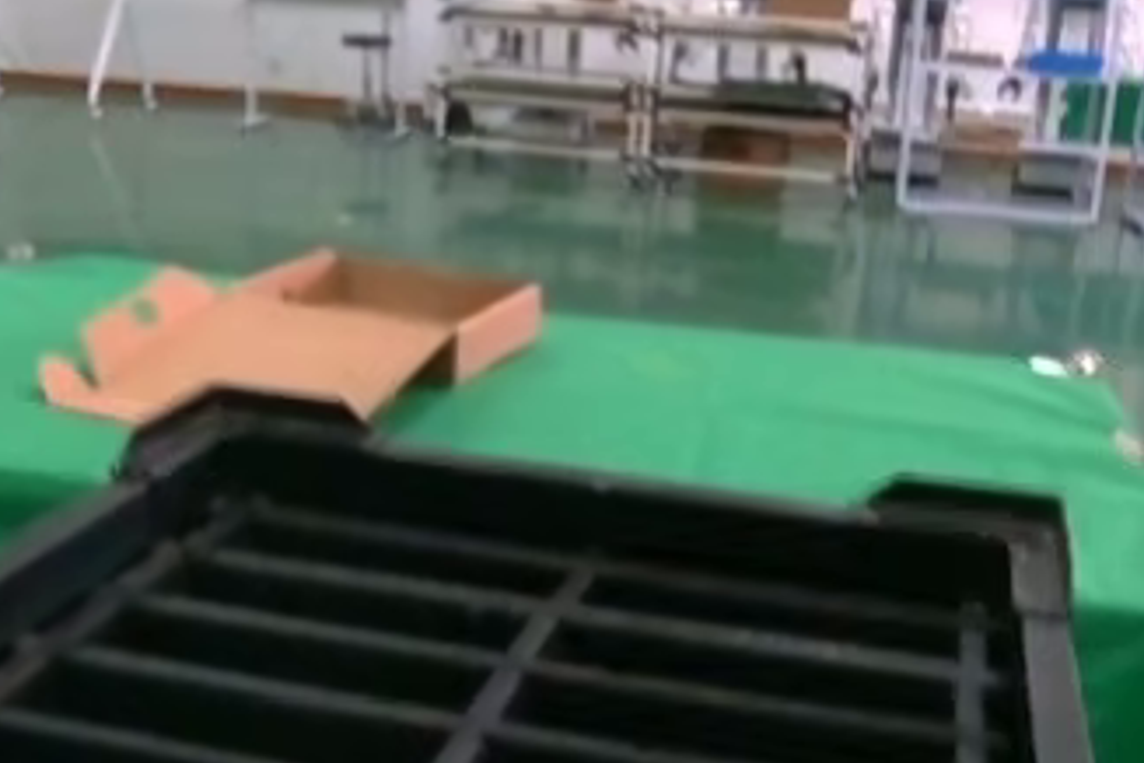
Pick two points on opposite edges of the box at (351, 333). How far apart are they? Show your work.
True size ≈ 41.5 cm
Edge pixels: (80, 342), (535, 328)
Apparent size = √((535 − 80)² + (342 − 328)²) = 455 px
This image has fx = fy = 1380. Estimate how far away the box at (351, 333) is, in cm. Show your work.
Distance from the camera = focal length × true size ÷ apparent size = 1380 × 41.5 ÷ 455 = 125.9 cm
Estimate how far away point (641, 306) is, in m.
3.69
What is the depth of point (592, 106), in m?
5.42
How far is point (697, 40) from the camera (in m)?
5.31
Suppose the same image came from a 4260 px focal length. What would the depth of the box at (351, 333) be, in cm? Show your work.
Distance from the camera = focal length × true size ÷ apparent size = 4260 × 41.5 ÷ 455 = 388.5 cm
